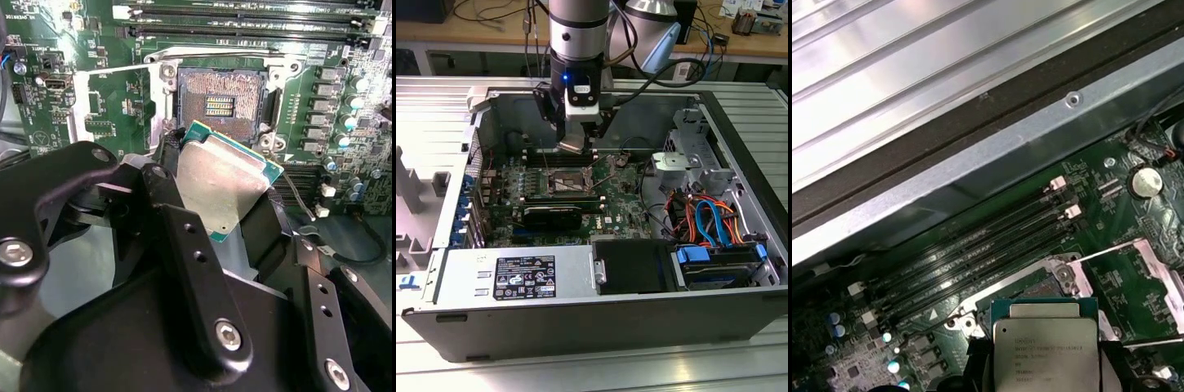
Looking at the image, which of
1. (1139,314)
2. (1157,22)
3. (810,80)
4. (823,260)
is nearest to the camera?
(1157,22)

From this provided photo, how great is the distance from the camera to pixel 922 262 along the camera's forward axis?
25.5 centimetres

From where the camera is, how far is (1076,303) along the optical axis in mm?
152

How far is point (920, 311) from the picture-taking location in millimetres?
252

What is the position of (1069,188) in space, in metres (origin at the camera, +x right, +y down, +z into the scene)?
(0.056, -0.005, 0.248)

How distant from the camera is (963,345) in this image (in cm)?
24.7

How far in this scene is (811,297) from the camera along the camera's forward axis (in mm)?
262

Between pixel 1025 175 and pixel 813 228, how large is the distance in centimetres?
15.9

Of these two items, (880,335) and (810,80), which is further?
(810,80)

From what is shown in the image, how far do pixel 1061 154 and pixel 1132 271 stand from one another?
0.093 m

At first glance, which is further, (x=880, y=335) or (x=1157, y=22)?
(x=880, y=335)

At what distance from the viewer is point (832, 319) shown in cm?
25.2

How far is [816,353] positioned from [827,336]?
1.4 centimetres

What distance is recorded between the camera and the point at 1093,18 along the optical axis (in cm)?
28.0

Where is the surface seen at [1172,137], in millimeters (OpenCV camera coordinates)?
(135, -43, 259)

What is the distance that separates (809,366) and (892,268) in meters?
0.087

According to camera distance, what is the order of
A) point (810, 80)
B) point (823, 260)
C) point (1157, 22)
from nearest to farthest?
point (1157, 22), point (823, 260), point (810, 80)

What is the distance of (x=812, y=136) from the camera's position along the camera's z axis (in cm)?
30.0

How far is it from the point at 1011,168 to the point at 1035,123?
0.098 meters

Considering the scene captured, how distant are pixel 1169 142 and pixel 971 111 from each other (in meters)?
0.190

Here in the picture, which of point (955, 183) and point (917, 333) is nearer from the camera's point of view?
point (955, 183)

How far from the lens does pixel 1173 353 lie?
0.760 feet

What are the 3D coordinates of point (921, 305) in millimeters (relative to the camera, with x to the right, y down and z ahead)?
(-45, 74, 253)
